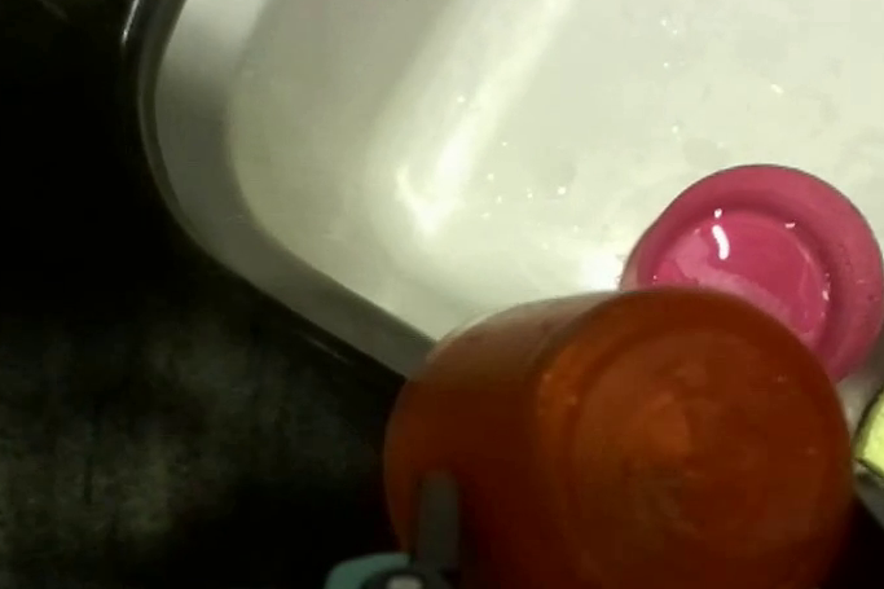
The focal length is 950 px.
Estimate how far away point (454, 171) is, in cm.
51.3
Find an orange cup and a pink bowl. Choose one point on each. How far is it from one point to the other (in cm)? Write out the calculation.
Orange cup: at (627, 414), depth ≈ 13.6 cm
Pink bowl: at (759, 236), depth ≈ 50.1 cm
Offset in the image plane ≈ 16.6 cm
Depth offset = 50.1 − 13.6 = 36.5 cm
Straight-line distance = √(offset in the image plane² + depth offset²) = √(16.6² + 36.5²) = 40.1 cm
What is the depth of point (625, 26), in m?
0.51
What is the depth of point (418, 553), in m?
0.14
